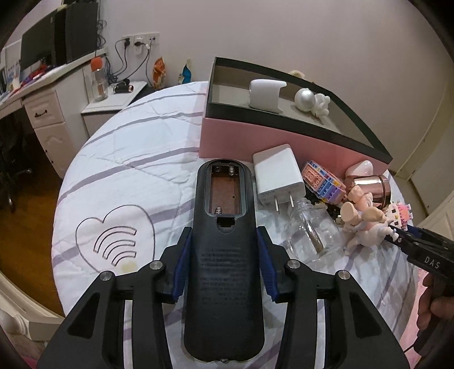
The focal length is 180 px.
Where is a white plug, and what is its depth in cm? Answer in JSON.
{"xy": [279, 181], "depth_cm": 13.3}
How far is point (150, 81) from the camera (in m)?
0.925
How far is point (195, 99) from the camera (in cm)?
24.7
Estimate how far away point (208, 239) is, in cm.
10.1
